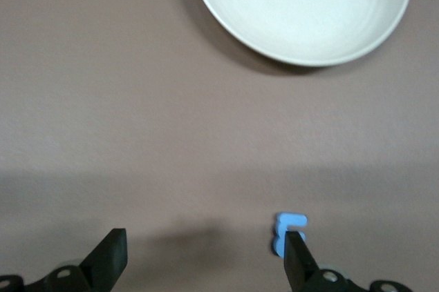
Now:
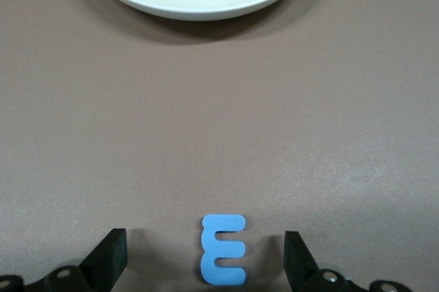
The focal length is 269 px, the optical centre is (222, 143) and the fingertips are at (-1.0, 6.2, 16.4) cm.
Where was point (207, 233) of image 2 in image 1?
[282, 226]
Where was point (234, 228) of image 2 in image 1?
[299, 224]
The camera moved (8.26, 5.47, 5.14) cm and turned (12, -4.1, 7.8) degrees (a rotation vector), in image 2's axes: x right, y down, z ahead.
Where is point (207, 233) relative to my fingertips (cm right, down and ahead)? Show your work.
Match in image 1: (282, 226)
Lens distortion: small
With the camera's turn undone = (282, 226) rotated by (-12, 4.1, -7.8) degrees = (325, 284)
Disparity in x = 325 - 207 = 118 px
Pixels from centre = 325 - 222 = 103 px
Depth = (focal length × move right - pixels from centre × move ahead) / disparity = (269 × 8.26 - 103 × 5.14) / 118 = (2221.94 - 529.42) / 118 = 1692.52 / 118 = 14.3 cm
Right of the camera = (x - centre x) × depth / focal length = (207 - 222) × 14.3 / 269 = -0.8 cm
Down from the camera = (y - centre y) × depth / focal length = (233 - 143) × 14.3 / 269 = 4.8 cm
From the fingertips = (right, down, depth) - fingertips = (-0.8, 4.8, 14.3) - (-1.0, 6.2, 16.4) = (0.2, -1.4, -2.1) cm
Between the fingers? maybe
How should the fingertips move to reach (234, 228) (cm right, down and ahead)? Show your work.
Match in image 1: (299, 224)
Lens distortion: small
With the camera's turn undone = (299, 224) rotated by (-12, 4.1, -7.8) degrees = (344, 279)
Disparity in x = 344 - 234 = 110 px
Pixels from centre = 344 - 222 = 122 px
Depth = (focal length × move right - pixels from centre × move ahead) / disparity = (269 × 8.26 - 122 × 5.14) / 110 = (2221.94 - 627.08) / 110 = 1594.86 / 110 = 14.5 cm
Right of the camera = (x - centre x) × depth / focal length = (234 - 222) × 14.5 / 269 = 0.6 cm
Down from the camera = (y - centre y) × depth / focal length = (228 - 143) × 14.5 / 269 = 4.6 cm
From the fingertips = (right, down, depth) - fingertips = (0.6, 4.6, 14.5) - (-1.0, 6.2, 16.4) = (1.6, -1.6, -1.9) cm
Between the fingers? maybe
